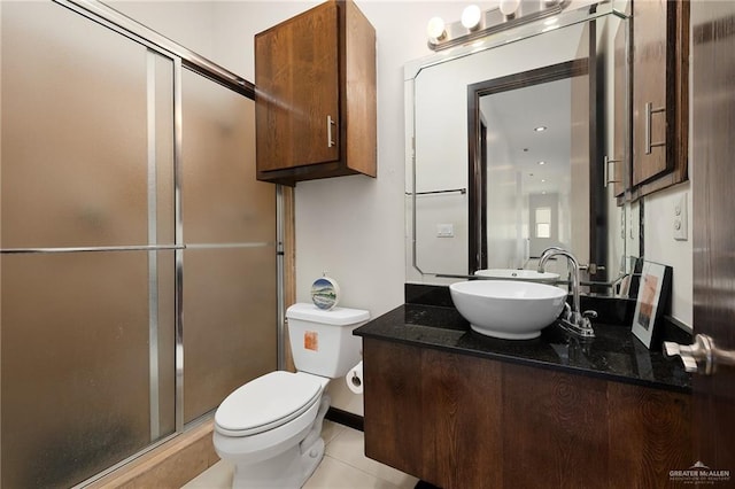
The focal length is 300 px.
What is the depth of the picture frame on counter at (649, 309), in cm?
96.7
